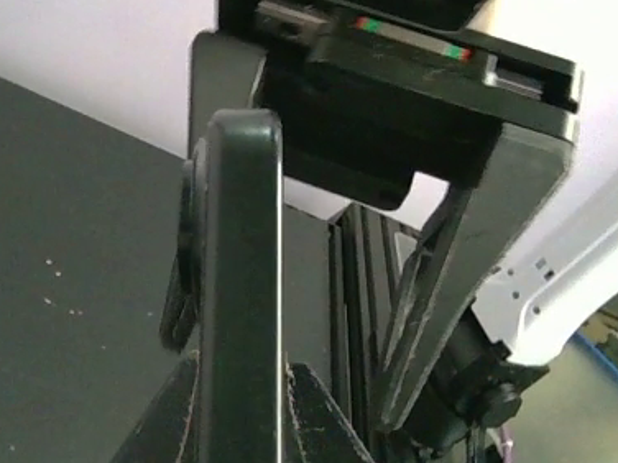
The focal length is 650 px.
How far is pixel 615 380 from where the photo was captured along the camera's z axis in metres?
0.860

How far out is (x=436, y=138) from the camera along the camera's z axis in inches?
7.06

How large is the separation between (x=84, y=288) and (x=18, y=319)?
65 millimetres

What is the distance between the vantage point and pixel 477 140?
6.86 inches

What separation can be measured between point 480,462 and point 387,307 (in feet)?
0.630

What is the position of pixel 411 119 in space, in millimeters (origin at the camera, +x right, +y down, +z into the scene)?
(27, -30, 175)

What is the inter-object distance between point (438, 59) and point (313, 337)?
0.488m

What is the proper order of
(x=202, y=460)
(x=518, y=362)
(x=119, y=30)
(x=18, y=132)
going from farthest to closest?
(x=119, y=30)
(x=18, y=132)
(x=518, y=362)
(x=202, y=460)

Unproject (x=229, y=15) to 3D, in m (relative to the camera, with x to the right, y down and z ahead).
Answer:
(-0.023, -0.062, 0.179)

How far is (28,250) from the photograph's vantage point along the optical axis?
52.1 centimetres

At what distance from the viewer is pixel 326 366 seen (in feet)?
2.017

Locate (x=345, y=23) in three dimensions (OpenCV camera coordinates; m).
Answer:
(0.010, -0.055, 0.170)

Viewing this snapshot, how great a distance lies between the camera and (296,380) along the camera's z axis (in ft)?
0.279

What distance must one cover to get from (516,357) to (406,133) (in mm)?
352

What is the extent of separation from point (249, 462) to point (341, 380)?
0.557 metres

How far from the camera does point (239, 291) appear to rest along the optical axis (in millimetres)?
71

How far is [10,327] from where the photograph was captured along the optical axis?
0.466m

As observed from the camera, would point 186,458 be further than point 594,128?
No

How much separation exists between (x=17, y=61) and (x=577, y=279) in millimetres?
610

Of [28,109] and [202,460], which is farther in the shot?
[28,109]

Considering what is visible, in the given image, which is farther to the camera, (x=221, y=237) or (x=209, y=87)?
(x=209, y=87)

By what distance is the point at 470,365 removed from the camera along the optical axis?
1.667ft

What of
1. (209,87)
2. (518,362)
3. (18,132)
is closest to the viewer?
(209,87)
